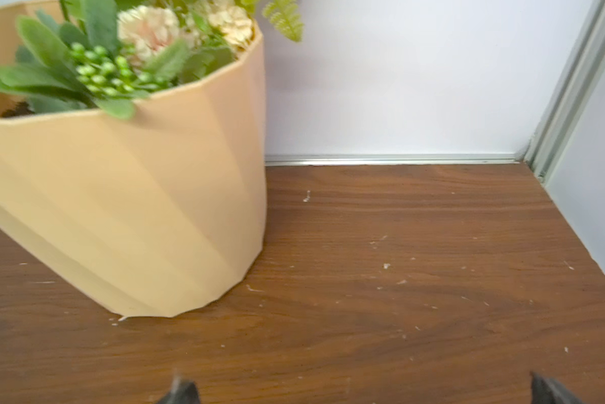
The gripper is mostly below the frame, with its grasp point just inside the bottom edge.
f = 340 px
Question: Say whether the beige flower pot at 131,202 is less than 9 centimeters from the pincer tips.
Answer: Nope

